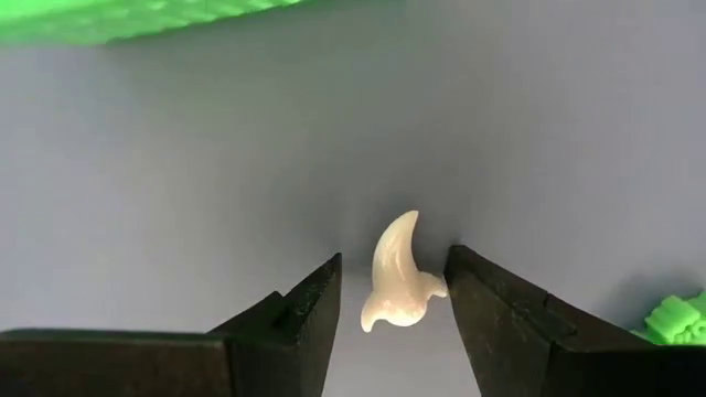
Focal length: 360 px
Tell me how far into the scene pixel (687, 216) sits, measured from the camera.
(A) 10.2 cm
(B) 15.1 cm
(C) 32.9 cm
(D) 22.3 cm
(A) 10.2 cm
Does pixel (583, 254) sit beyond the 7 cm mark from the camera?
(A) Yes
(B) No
(A) Yes
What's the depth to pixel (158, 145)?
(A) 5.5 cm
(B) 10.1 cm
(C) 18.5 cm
(B) 10.1 cm
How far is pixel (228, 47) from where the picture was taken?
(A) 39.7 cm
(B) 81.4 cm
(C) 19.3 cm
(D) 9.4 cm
(D) 9.4 cm
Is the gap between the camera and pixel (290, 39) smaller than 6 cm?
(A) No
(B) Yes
(A) No
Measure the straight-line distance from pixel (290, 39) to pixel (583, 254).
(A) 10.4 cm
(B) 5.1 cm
(A) 10.4 cm
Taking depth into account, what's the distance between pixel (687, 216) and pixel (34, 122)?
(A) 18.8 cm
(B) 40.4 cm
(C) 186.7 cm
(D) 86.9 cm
(A) 18.8 cm
